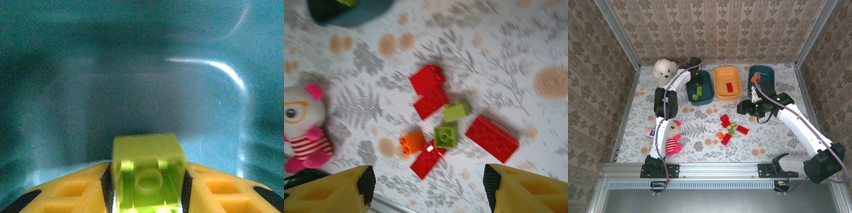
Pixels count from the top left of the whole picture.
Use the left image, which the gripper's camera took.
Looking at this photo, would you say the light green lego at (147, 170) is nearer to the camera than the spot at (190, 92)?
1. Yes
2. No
1.
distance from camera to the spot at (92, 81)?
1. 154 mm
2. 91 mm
2.
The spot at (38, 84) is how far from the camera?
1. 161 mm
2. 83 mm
2.
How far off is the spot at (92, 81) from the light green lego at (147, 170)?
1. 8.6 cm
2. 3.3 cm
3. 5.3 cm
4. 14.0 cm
3.
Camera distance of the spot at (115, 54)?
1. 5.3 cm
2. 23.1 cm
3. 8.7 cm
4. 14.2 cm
3.
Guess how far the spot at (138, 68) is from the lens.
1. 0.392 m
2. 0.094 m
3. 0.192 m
2.
